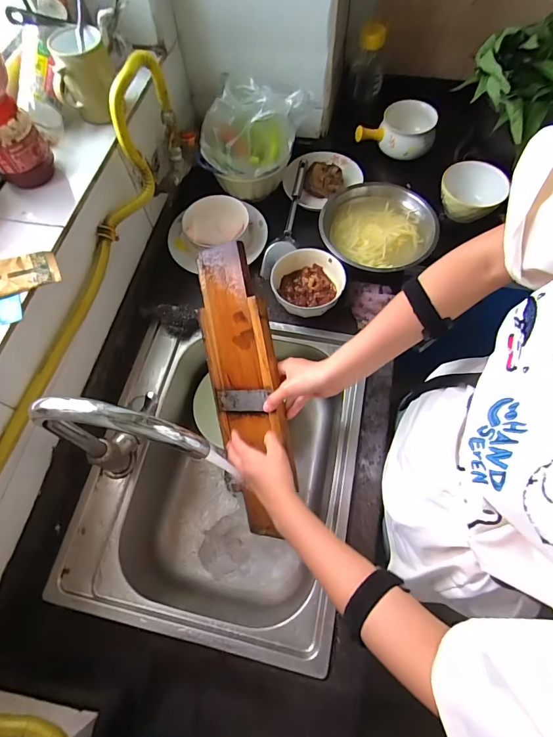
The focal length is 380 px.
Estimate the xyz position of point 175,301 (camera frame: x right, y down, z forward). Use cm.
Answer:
(-21.9, -14.6, 82.9)

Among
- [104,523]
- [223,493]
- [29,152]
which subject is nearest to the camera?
[29,152]

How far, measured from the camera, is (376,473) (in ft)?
2.082

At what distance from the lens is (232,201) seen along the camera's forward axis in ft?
2.688

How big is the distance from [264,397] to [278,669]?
377 mm

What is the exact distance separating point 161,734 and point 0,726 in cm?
22.2

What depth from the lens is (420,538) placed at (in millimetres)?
469

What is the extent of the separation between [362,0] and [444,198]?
63.5 centimetres

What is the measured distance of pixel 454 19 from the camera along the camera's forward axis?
34.08 inches

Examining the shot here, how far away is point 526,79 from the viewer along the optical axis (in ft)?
2.259

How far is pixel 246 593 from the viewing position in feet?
2.307

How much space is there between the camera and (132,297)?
30.63 inches

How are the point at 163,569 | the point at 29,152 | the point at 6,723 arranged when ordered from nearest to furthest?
the point at 6,723
the point at 29,152
the point at 163,569

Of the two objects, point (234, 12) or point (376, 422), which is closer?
point (376, 422)

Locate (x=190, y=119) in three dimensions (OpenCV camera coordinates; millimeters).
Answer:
(-210, -612, 936)

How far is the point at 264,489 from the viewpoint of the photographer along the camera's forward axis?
47.6 cm

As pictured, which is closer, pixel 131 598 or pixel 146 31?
pixel 131 598

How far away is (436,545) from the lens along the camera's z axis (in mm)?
449

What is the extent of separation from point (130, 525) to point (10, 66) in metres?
0.820

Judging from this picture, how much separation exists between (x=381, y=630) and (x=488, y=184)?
0.881 meters

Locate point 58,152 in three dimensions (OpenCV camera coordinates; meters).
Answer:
(-0.351, -0.349, 0.614)

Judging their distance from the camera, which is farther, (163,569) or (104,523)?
(163,569)

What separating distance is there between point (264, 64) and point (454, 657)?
1067 mm
